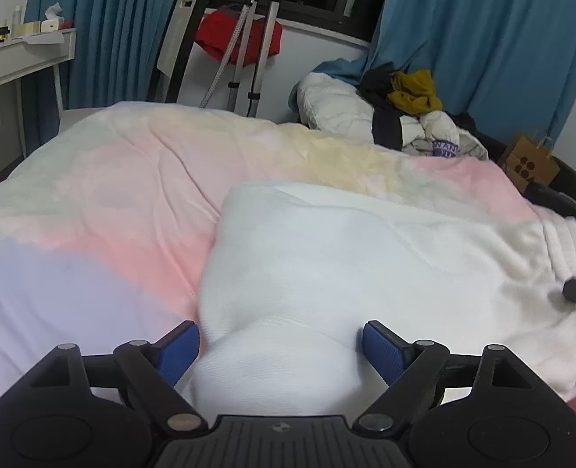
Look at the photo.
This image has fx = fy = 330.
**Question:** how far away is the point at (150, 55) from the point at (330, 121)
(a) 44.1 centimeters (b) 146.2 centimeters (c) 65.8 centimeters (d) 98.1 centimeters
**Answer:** d

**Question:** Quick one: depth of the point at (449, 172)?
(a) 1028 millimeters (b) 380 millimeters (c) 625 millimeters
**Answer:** c

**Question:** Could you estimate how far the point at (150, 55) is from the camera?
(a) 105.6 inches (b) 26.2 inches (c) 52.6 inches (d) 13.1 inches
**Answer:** c

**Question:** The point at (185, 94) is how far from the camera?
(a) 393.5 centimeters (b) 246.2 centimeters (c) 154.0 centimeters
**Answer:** c

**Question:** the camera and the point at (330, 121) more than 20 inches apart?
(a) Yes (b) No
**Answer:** a

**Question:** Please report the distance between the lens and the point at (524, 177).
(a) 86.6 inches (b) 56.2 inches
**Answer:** b

